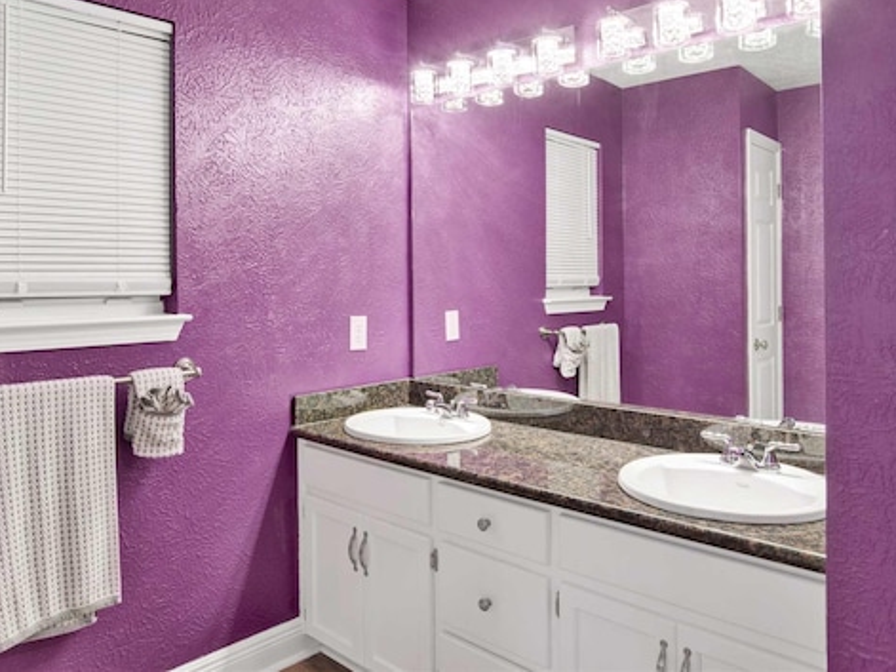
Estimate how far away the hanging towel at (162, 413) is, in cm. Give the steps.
Edge pixels: (158, 367), (158, 458)
Real span ≈ 25.5 cm
Span in pixels = 458 − 367 = 91 px
Focal length ≈ 710 px
Depth = focal length × real span / span in pixels = 710 × 25.5 / 91 = 199.0 cm
